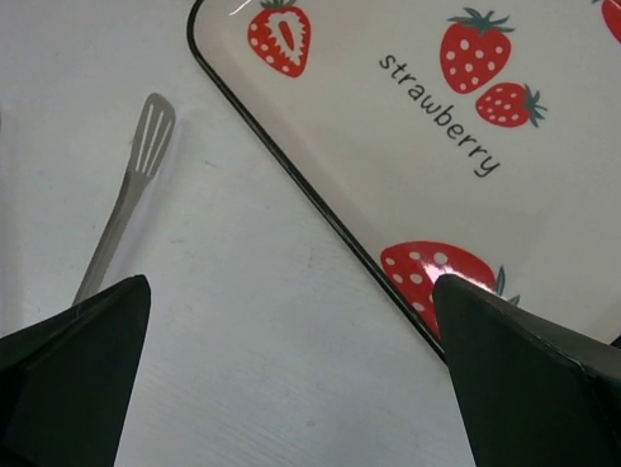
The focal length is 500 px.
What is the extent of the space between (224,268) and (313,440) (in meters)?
0.12

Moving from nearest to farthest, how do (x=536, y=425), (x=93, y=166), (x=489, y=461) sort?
(x=536, y=425)
(x=489, y=461)
(x=93, y=166)

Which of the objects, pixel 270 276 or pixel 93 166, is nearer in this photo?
pixel 270 276

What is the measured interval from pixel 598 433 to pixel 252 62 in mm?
327

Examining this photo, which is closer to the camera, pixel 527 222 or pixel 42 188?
pixel 527 222

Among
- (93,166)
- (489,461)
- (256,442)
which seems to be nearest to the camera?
(489,461)

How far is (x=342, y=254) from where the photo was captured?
0.32 m

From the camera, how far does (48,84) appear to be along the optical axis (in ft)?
1.21

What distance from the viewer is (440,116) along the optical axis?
0.33 metres

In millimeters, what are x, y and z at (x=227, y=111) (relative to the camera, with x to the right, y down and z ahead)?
(-59, -87, 350)

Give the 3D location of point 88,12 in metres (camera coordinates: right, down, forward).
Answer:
(-0.175, -0.174, 0.379)

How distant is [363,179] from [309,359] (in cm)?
12.0

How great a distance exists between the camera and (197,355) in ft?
1.05

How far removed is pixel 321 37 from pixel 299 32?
0.64 inches

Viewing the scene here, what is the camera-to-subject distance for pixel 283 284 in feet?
1.06

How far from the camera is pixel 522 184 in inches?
12.48

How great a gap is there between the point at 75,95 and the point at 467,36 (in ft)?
0.94

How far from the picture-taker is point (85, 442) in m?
0.10

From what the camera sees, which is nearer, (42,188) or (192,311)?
(192,311)

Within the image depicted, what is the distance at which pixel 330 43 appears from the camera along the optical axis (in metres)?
0.35

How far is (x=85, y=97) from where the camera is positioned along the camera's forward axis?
364 millimetres

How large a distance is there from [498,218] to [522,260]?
0.03 metres

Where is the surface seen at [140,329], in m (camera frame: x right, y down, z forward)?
(-0.048, 0.027, 0.140)
